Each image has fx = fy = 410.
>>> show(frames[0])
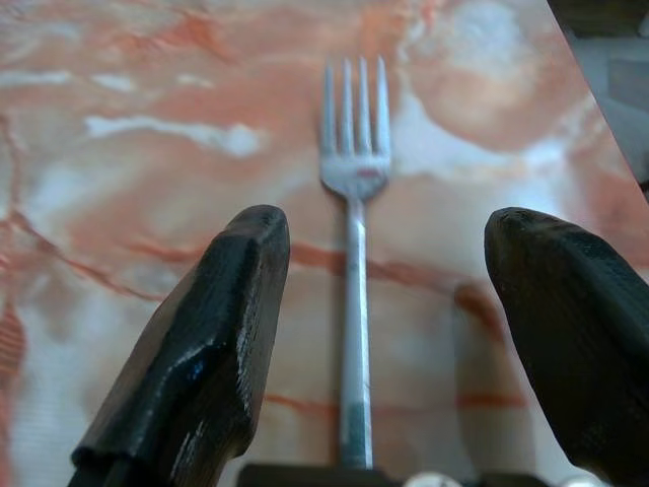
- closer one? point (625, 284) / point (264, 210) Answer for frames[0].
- Point (625, 284).
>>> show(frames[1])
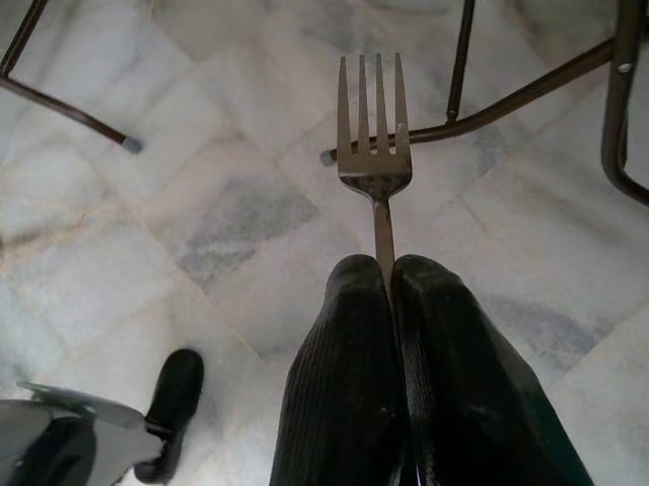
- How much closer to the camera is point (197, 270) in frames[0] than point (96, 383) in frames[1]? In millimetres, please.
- 588 mm.
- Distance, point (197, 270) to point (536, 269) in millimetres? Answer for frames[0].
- 63 mm.
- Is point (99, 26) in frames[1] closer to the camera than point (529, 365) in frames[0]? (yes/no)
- No.
